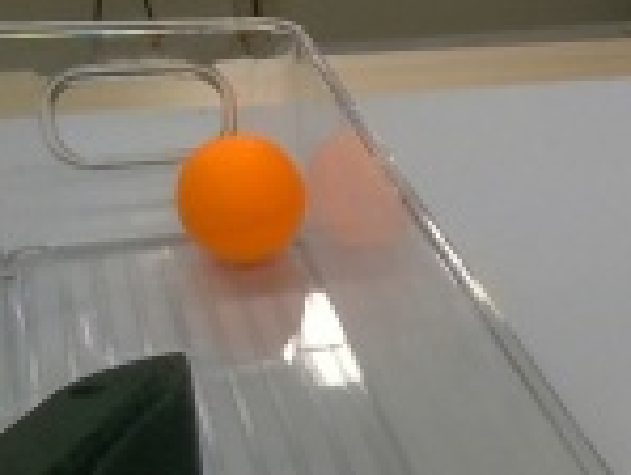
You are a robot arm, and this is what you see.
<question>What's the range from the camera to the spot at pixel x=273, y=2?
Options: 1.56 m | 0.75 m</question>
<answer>1.56 m</answer>
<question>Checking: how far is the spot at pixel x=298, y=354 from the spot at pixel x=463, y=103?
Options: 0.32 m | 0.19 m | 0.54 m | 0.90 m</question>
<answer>0.19 m</answer>
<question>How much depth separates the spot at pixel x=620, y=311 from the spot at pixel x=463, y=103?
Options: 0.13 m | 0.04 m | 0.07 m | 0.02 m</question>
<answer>0.13 m</answer>
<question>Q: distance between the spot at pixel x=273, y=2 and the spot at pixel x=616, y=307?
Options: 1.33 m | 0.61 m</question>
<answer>1.33 m</answer>
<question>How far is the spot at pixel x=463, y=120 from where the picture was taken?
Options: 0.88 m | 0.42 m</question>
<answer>0.42 m</answer>
